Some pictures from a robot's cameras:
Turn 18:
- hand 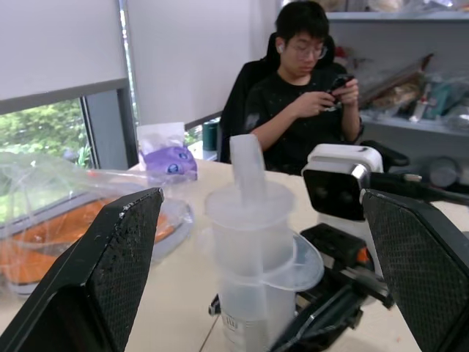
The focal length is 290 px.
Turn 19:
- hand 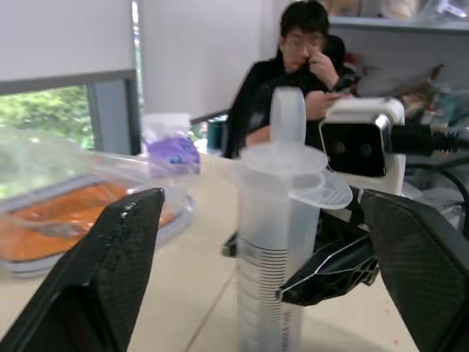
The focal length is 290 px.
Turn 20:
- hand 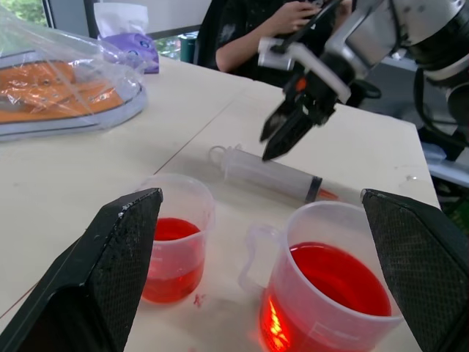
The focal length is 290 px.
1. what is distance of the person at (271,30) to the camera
0.900 m
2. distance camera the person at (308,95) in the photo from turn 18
0.915 m
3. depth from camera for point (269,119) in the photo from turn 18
1.042 m
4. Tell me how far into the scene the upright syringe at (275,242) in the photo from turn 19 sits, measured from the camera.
0.129 m
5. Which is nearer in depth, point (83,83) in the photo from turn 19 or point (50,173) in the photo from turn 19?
point (50,173) in the photo from turn 19
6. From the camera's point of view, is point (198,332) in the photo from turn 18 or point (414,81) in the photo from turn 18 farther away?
point (414,81) in the photo from turn 18
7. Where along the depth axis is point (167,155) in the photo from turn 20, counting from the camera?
0.399 m
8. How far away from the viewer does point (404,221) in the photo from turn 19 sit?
0.075 m
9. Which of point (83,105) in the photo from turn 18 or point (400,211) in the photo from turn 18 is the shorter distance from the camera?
point (400,211) in the photo from turn 18
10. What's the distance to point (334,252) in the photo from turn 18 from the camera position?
0.178 m
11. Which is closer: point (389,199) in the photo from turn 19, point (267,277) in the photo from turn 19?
point (389,199) in the photo from turn 19
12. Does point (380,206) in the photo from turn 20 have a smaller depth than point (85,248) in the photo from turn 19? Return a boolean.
false
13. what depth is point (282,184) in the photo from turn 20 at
0.362 m
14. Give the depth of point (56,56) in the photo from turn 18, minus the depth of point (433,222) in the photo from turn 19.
0.604 m
